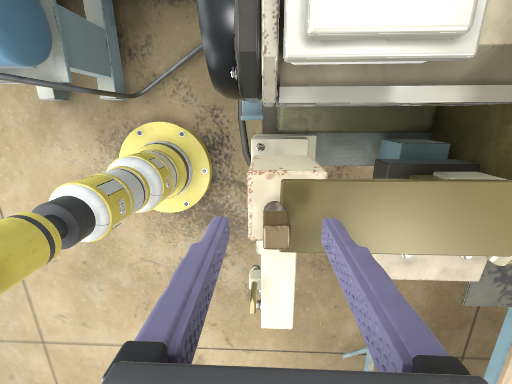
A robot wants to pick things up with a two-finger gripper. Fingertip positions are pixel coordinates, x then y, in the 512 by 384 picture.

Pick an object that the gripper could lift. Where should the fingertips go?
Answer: [[248, 217], [303, 218]]

